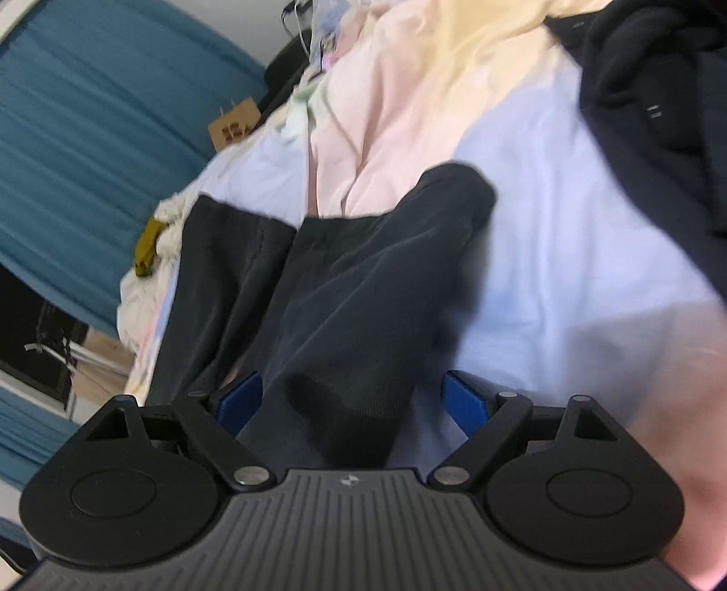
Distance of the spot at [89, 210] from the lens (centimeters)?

134.6 centimeters.

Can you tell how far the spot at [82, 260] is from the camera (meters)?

1.370 meters.

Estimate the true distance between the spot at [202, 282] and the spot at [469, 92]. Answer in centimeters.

37.3 centimeters.

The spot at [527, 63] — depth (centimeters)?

22.0 centimeters.

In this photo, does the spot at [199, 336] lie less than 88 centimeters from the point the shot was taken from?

Yes.

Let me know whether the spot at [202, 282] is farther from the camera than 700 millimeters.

No.

